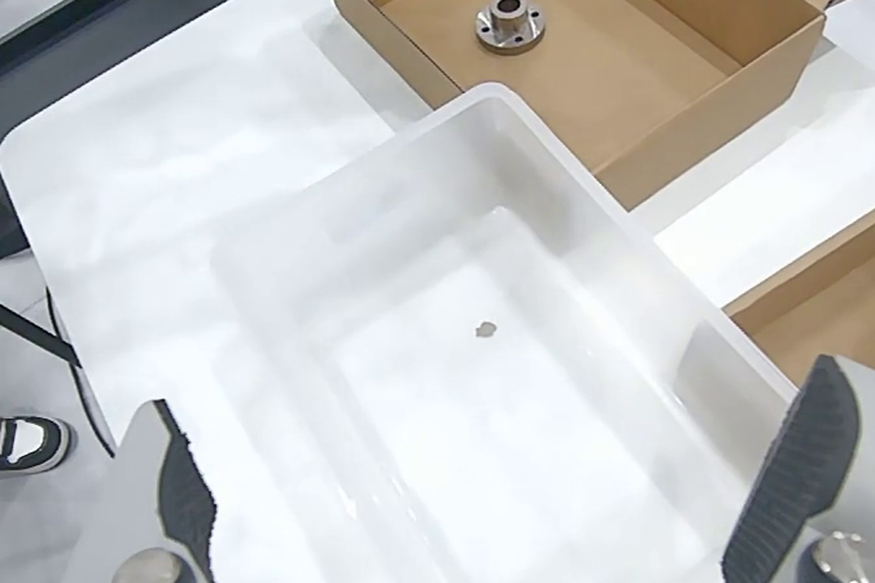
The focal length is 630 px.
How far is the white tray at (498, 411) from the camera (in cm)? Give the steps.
True span ≈ 25.5 cm
Edge pixels: (330, 578), (667, 259)
Apparent span = sqrt((667 - 330)^2 + (578 - 259)^2) = 464 px
Distance from the camera = focal length * true span / apparent span = 630 * 25.5 / 464 = 34.6 cm
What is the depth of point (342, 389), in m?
0.39
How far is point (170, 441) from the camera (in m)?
0.10
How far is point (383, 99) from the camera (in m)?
0.48
